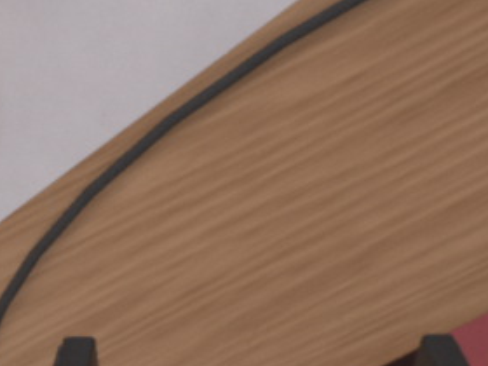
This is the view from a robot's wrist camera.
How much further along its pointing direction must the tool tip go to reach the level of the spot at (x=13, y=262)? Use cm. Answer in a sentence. Counting only the direction the gripper points, the spot at (x=13, y=262) is ahead of the jaw tips by 10.3 cm.
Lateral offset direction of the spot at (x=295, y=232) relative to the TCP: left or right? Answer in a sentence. To reach the spot at (x=295, y=232), the hand has to go right.
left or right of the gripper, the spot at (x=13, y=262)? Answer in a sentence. With the gripper as reference, the spot at (x=13, y=262) sits to the left.
